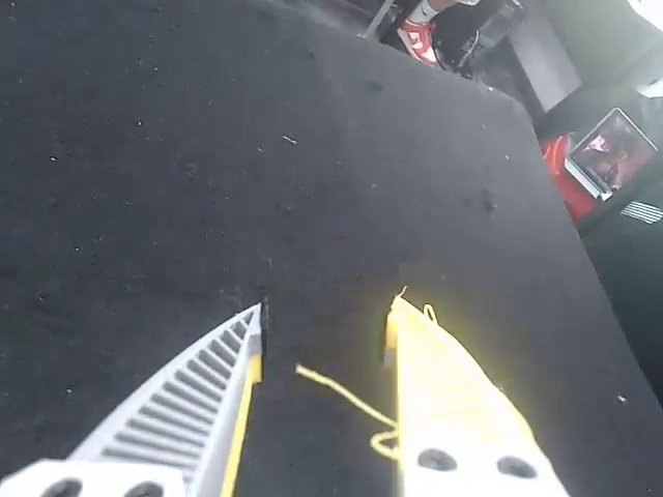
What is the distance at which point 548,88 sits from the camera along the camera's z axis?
1945 mm

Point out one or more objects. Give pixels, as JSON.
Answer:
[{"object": "small screen", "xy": [610, 151]}]

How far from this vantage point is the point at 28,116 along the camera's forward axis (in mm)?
241

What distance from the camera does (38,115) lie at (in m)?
0.24

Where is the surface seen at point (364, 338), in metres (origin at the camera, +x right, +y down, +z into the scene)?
(0.027, 0.057, 0.281)

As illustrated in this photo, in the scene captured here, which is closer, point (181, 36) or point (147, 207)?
point (147, 207)

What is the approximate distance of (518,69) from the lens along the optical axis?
2040 millimetres

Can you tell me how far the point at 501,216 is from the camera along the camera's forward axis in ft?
1.35

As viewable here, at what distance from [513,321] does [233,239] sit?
22.2 centimetres

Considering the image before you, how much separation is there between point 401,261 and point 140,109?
192mm

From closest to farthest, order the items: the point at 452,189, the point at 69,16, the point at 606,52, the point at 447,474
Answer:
the point at 447,474 → the point at 69,16 → the point at 452,189 → the point at 606,52

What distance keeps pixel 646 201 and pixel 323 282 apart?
0.62m

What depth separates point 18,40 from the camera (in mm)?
257

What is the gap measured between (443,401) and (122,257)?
187 millimetres

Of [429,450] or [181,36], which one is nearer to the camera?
[429,450]

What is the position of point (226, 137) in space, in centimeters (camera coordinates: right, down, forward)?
(-5.9, -6.7, 29.9)

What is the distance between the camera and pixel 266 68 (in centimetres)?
34.6

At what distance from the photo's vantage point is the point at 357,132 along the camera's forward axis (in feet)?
1.20
